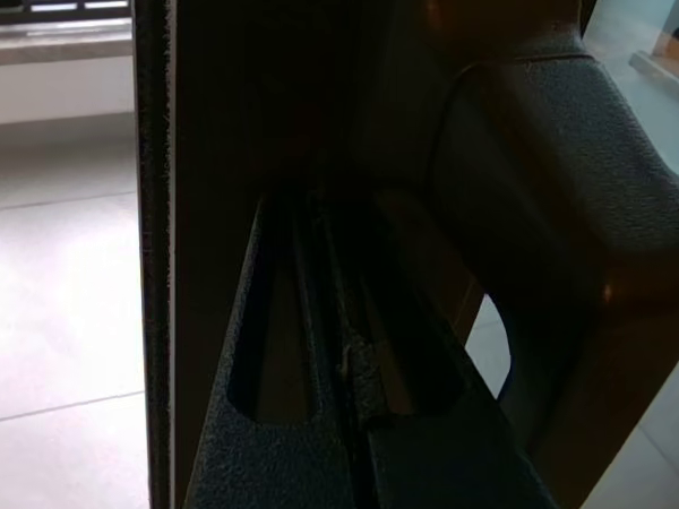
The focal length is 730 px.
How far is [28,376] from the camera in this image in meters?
1.293

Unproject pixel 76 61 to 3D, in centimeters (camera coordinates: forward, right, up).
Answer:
(169.5, -64.9, 47.2)

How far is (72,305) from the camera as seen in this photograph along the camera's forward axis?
142.5cm

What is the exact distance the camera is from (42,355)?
132.9cm

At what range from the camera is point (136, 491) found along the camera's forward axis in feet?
3.876

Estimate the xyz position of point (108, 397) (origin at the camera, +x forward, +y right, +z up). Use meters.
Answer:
(1.295, -0.427, -0.263)

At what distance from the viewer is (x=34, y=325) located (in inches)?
54.16

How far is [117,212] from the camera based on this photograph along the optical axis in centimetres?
163.3

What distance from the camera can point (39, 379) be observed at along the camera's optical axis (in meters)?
1.293

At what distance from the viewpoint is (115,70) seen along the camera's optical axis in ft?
5.715

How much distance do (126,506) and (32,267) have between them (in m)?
0.580

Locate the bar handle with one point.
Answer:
(590, 221)
